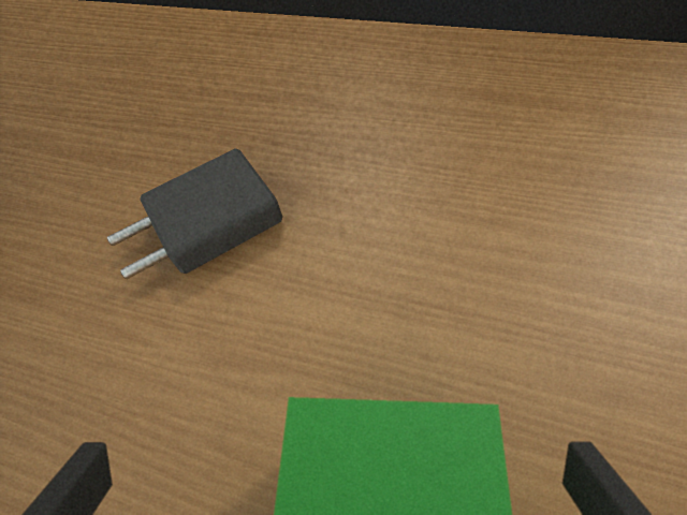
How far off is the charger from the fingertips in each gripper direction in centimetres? Left: 5.2 centimeters; up: 4.4 centimeters; forward: 8.3 centimeters
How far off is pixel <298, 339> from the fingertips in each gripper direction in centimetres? Left: 1.4 centimeters; up: 0.4 centimeters; forward: 5.6 centimeters
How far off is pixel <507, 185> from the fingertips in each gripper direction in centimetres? Right: 7.0 centimeters; up: 5.4 centimeters; forward: 9.8 centimeters
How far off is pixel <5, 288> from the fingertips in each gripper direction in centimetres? Left: 13.5 centimeters; up: 1.4 centimeters; forward: 8.5 centimeters
